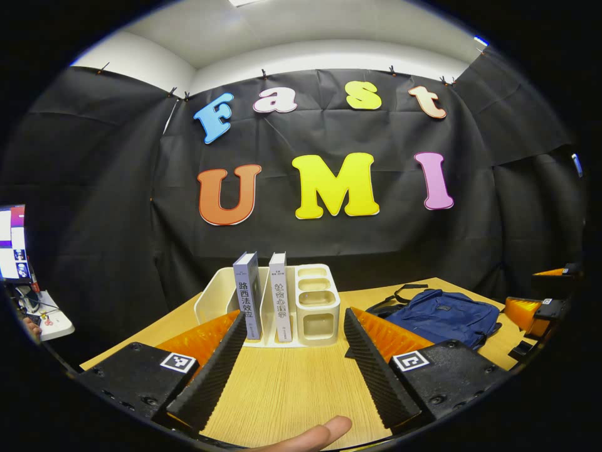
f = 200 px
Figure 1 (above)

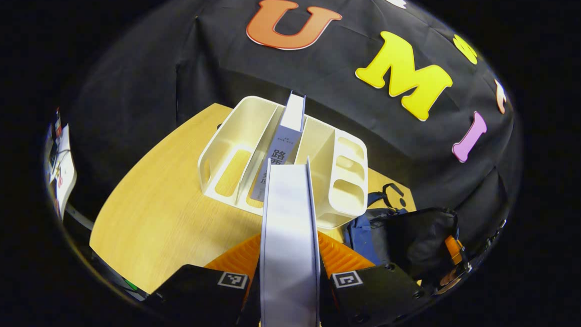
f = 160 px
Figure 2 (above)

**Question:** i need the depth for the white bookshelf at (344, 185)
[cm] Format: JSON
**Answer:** {"value_cm": 33.6}

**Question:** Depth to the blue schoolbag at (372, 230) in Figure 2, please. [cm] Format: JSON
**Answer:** {"value_cm": 39.2}

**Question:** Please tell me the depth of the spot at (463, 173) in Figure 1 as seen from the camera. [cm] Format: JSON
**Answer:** {"value_cm": 62.9}

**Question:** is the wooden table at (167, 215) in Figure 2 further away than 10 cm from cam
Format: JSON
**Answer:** {"value": true}

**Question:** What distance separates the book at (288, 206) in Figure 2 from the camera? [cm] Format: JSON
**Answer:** {"value_cm": 12.9}

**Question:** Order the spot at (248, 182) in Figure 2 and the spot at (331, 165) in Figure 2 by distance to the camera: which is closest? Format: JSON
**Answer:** {"value": "spot at (331, 165) in Figure 2"}

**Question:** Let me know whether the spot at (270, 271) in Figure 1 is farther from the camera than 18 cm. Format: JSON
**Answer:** {"value": true}

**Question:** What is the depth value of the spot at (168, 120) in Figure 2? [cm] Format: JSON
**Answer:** {"value_cm": 58.6}

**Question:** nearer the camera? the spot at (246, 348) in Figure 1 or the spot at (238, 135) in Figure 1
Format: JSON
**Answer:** {"value": "spot at (246, 348) in Figure 1"}

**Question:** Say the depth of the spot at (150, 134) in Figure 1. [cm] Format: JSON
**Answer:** {"value_cm": 73.2}

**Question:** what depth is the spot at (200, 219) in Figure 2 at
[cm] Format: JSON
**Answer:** {"value_cm": 27.8}

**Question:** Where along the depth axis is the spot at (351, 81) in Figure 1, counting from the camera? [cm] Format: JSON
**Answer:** {"value_cm": 80.5}

